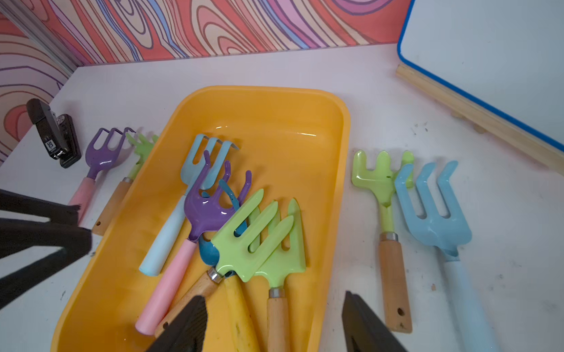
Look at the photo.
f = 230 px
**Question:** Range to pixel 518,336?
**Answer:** 21.0 cm.

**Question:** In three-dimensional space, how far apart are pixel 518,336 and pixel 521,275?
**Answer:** 5.4 cm.

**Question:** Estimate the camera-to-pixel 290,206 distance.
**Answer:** 30.1 cm.

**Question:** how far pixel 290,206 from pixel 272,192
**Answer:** 3.6 cm.

